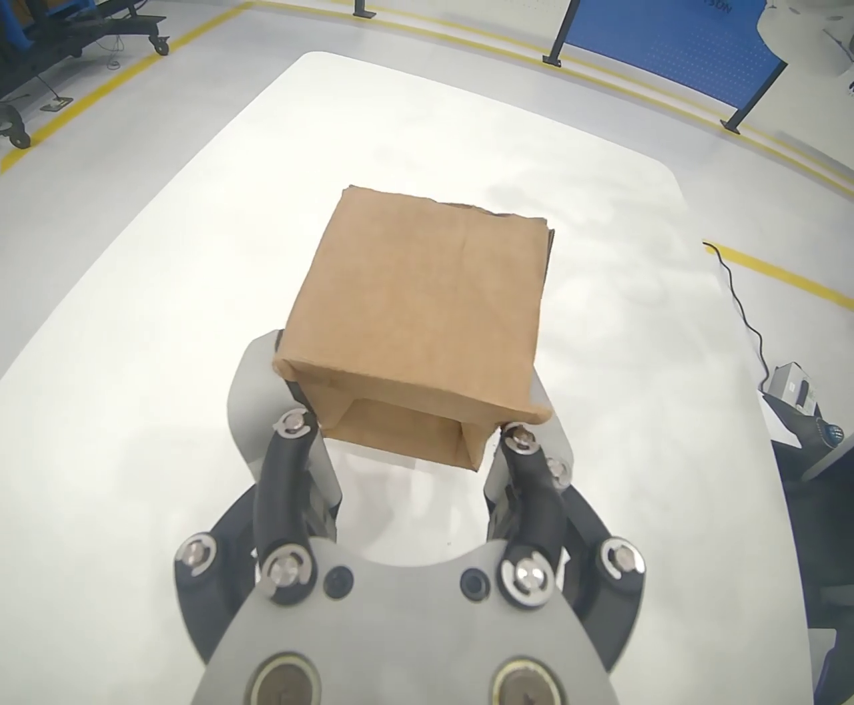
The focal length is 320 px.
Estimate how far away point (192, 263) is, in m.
0.249
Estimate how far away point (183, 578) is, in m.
0.065
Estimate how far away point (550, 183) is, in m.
0.388
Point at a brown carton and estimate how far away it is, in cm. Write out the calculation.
Location: (407, 344)
Opposite edges: (293, 306), (535, 348)
Apparent size = √((535 - 293)² + (348 - 306)²) = 246 px
Real size ≈ 7.7 cm
Distance = focal length · real size / apparent size = 320 · 7.7 / 246 = 10.0 cm
